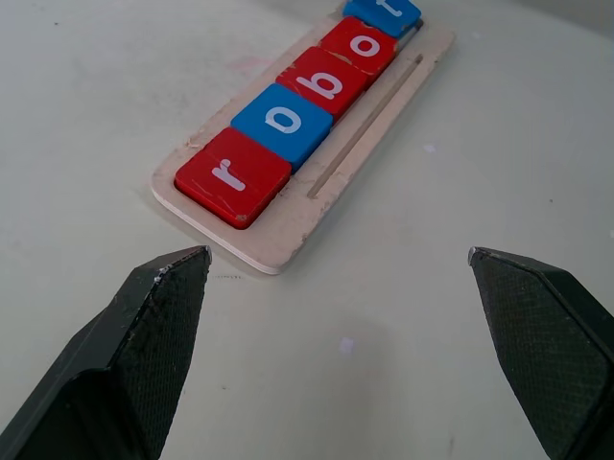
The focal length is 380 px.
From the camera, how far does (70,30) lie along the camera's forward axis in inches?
6.81

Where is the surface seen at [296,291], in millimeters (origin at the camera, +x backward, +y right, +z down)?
(-133, -4, 21)

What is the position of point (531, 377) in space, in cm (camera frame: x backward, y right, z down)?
(-7.6, 4.5, 3.0)

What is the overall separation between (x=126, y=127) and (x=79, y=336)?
0.115 m

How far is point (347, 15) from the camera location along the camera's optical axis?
192mm

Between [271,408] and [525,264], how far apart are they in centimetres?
8.1

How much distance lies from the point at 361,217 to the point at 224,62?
100 millimetres

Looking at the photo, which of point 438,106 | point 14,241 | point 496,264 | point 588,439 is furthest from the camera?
point 438,106

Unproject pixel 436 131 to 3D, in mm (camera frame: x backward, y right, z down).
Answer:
(-177, 60, -47)

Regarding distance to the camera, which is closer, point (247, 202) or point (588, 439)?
point (588, 439)

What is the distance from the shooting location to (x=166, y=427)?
0.239 feet

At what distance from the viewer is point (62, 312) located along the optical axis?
118 millimetres

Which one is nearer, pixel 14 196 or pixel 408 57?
pixel 14 196

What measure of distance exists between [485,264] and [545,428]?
0.037 metres

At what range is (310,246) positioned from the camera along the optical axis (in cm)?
14.1

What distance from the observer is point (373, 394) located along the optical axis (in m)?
0.120

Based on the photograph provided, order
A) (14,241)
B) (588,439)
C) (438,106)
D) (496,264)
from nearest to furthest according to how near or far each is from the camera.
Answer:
(588,439), (496,264), (14,241), (438,106)

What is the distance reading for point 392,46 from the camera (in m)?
0.185

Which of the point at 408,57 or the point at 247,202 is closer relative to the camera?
the point at 247,202

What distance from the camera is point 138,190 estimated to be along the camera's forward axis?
5.59 inches

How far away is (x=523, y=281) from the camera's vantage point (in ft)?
0.255

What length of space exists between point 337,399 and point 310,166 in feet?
0.281
